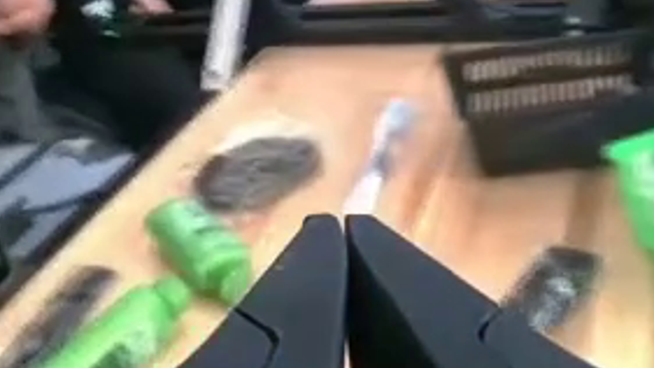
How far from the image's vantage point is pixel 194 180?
54.6cm

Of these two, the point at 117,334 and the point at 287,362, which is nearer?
the point at 287,362

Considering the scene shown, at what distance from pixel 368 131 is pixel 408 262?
50.4cm

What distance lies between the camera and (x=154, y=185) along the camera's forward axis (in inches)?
22.17

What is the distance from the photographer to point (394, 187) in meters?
0.513

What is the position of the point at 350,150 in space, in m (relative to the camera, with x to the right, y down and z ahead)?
(0.017, -0.026, 0.568)

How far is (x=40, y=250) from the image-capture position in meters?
0.494

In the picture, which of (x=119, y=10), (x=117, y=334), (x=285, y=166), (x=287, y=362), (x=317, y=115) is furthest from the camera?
(x=119, y=10)

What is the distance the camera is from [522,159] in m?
0.499

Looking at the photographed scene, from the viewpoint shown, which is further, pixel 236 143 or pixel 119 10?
pixel 119 10

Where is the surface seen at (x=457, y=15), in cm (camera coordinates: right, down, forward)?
(12.4, -16.2, 72.2)

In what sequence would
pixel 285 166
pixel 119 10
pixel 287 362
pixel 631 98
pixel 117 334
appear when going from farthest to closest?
pixel 119 10 → pixel 285 166 → pixel 631 98 → pixel 117 334 → pixel 287 362

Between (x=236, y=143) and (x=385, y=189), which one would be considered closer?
(x=385, y=189)

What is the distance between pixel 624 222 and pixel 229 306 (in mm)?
229

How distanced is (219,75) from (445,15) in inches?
9.14

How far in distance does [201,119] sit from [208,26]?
0.669 feet

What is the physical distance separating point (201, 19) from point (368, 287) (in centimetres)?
80.3

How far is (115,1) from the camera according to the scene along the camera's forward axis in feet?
2.879

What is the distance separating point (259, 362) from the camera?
0.065 metres

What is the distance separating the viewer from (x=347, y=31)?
2.478ft

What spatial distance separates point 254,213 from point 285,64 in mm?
271

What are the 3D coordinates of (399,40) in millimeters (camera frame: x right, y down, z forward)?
(70, -142, 742)

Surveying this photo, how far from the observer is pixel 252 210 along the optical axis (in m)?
0.510
